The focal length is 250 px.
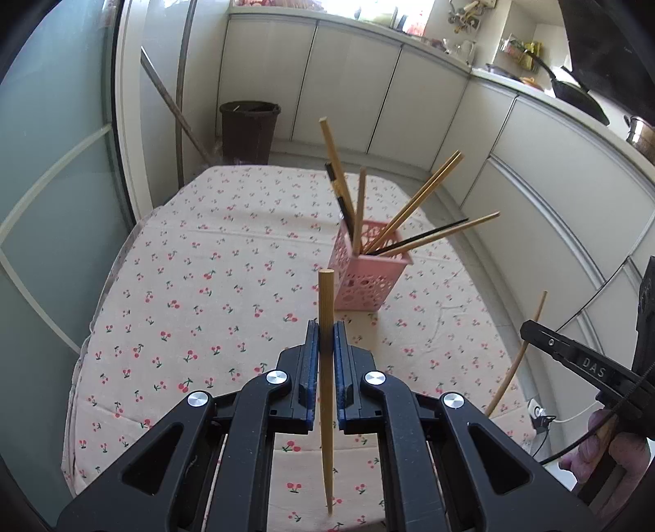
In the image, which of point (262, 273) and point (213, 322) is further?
point (262, 273)

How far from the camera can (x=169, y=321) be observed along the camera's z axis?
258 millimetres

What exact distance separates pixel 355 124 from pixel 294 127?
0.998 ft

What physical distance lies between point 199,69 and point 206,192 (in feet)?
2.19

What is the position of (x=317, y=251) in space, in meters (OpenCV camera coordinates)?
(-0.016, -0.025, 0.397)

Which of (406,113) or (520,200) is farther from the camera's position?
(406,113)

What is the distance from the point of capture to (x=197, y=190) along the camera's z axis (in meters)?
0.44

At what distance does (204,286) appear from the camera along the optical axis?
0.999 feet

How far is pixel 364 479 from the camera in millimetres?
188

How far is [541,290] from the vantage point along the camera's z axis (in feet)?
2.00

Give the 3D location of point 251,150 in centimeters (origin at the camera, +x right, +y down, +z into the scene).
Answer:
(-30.8, -47.1, 90.9)

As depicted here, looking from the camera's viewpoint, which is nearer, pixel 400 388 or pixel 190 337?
pixel 400 388

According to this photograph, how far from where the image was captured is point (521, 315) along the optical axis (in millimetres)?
691

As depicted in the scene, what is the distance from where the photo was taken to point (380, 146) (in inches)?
47.58

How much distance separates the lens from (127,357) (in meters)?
0.21

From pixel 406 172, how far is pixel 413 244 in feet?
4.09

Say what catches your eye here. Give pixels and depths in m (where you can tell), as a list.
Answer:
- dark bin [250,131]: 0.839 m
- cherry-print tablecloth [197,287]: 0.301 m
- glass door [53,184]
- pink perforated basket [369,278]: 0.285 m
- wooden chopstick [326,303]: 0.120 m

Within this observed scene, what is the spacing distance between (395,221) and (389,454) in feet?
0.93
